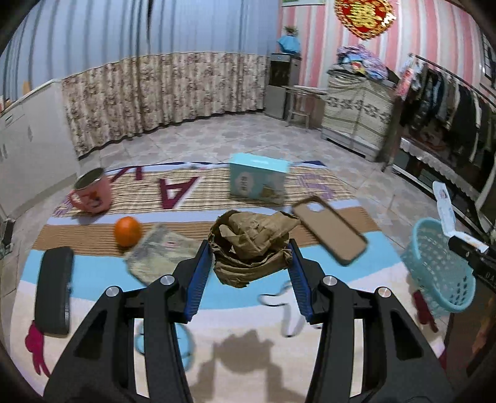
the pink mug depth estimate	26.3 centimeters
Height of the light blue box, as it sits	6.8 centimeters
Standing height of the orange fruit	3.8 centimeters
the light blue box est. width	10.0 centimeters
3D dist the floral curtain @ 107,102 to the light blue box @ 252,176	216.3 centimeters
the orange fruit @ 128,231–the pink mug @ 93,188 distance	12.5 centimeters
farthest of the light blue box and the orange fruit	the light blue box
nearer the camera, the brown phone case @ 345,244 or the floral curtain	the brown phone case
